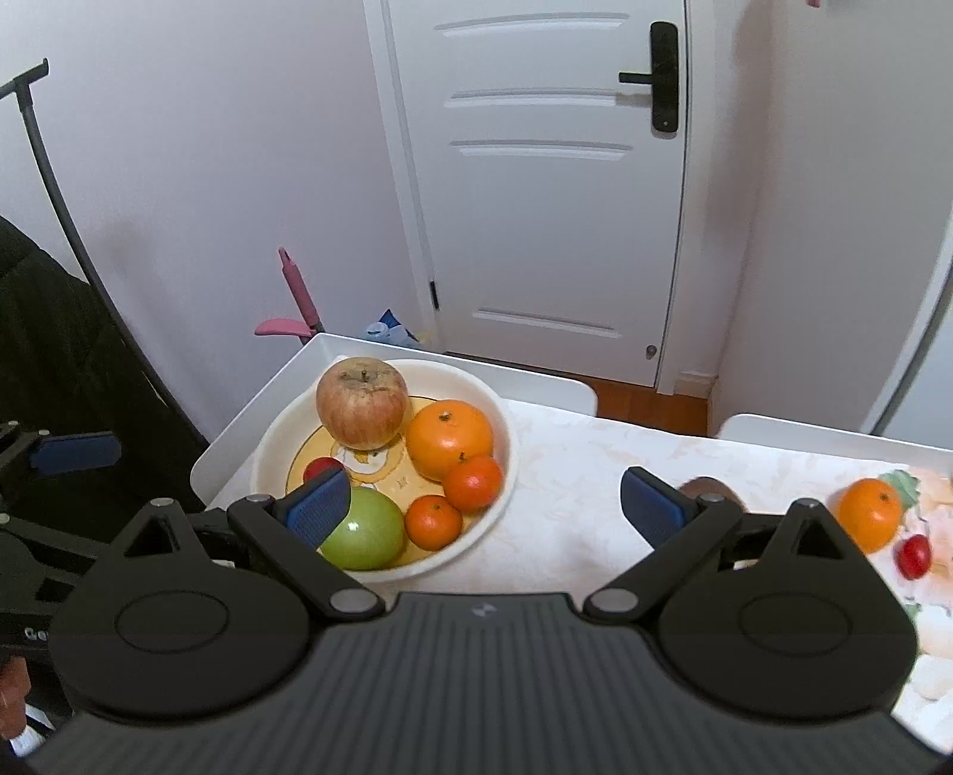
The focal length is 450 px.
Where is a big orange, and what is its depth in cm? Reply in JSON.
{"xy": [450, 439], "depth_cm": 29.2}
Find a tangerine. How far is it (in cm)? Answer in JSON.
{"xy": [474, 481], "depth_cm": 26.1}
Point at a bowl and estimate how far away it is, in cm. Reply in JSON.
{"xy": [504, 430], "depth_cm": 31.7}
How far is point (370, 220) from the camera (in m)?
1.200
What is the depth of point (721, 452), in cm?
30.8
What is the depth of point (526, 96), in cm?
96.9
